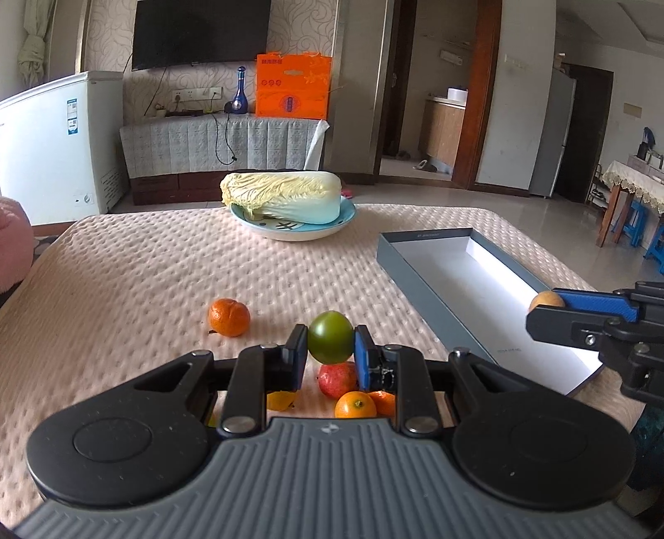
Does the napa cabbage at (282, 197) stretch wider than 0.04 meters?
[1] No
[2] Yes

2

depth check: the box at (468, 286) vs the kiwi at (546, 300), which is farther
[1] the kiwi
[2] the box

2

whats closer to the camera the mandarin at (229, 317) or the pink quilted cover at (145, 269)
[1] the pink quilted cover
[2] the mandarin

2

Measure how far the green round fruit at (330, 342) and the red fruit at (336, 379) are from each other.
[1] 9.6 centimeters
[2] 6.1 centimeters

1

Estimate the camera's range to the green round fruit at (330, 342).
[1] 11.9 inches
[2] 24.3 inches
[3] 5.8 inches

3

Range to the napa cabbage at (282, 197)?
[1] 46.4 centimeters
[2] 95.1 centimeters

1

